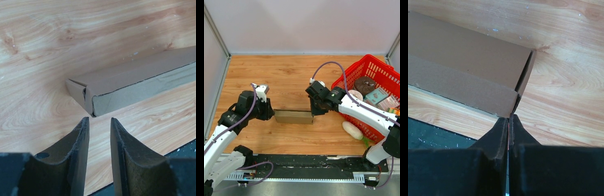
How long is a straight line from the fingertips to the box at <439, 61>? Roughly is fine.

7cm

